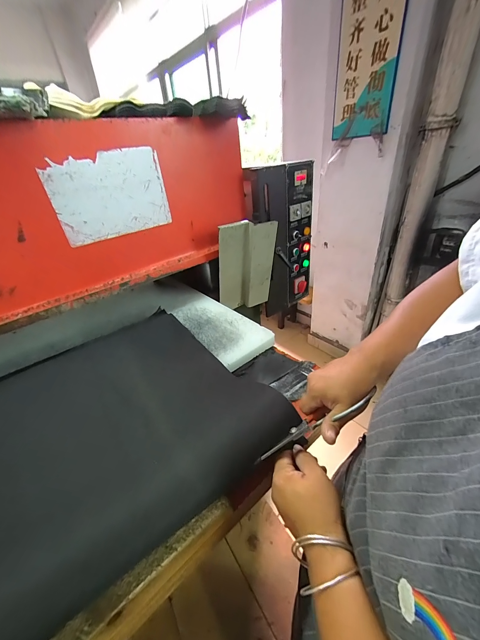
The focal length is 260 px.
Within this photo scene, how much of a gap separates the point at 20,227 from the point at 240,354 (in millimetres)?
496

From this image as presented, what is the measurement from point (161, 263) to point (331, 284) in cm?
140.6

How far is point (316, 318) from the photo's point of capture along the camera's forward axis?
203.2 centimetres

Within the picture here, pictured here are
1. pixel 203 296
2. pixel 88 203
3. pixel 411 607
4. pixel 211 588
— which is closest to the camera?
pixel 411 607

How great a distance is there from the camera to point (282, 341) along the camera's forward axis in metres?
2.319

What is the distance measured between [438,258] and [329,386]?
5.069 ft

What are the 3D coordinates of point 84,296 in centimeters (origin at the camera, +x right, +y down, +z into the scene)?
(-35.2, -5.3, 59.7)

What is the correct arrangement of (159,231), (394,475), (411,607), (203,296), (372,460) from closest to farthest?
(411,607) → (394,475) → (372,460) → (159,231) → (203,296)

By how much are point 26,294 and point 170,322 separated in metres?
0.304

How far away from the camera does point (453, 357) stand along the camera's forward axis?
0.192 m

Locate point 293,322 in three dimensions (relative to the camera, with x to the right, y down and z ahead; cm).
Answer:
(51.6, 2.2, 255.5)

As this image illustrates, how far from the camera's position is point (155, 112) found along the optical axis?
567mm

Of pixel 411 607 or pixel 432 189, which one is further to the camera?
pixel 432 189

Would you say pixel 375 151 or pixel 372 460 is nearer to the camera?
pixel 372 460

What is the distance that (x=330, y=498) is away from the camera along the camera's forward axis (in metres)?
0.292

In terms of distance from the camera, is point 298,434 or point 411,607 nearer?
point 411,607

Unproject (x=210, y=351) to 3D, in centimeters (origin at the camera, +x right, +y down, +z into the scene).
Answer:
(-6.7, 7.2, 59.5)

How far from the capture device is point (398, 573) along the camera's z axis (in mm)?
155

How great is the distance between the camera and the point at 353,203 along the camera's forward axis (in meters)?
1.508

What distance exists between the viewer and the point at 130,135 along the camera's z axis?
55.8 centimetres

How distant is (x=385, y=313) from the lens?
5.432 feet

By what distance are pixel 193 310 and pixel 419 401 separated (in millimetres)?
634

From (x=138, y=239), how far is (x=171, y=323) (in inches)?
8.85
